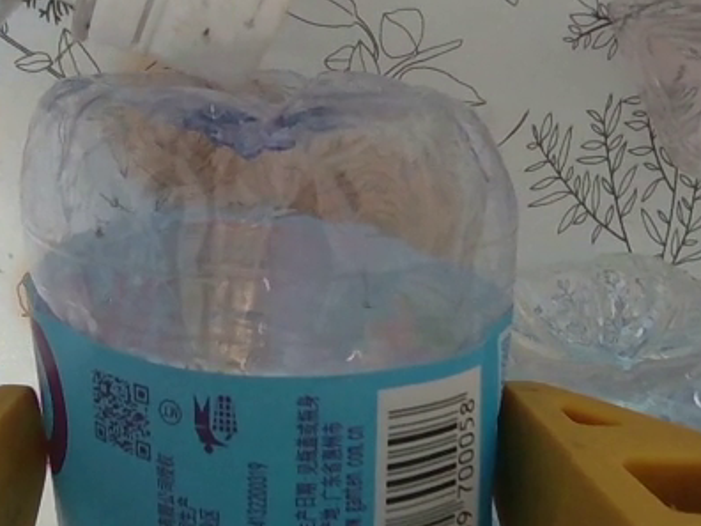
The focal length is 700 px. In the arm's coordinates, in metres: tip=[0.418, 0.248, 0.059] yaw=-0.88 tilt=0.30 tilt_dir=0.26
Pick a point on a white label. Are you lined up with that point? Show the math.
White label: pixel (427, 493)
Spot straight below the gripper: (266, 419)
Offset right in the picture ≈ 0.015 m
Offset up in the picture ≈ 0.002 m
Picture right, in the arm's axes = (cos(yaw), sin(yaw)) = (cos(-0.88), sin(-0.88)) = (0.637, -0.771)
Picture up, in the arm's axes = (-sin(yaw), cos(yaw)) = (0.771, 0.637)
Move = offset right * picture right + offset up * picture up = 0.015 * (0.637, -0.771) + 0.002 * (0.771, 0.637) = (0.011, -0.010) m
Goal = tip + move = (0.418, 0.248) + (0.011, -0.010) = (0.429, 0.238) m
Distance to move = sqrt(0.011^2 + (-0.010)^2) = 0.015 m
Lined up (within 0.02 m)? 0.015 < 0.02, so yes
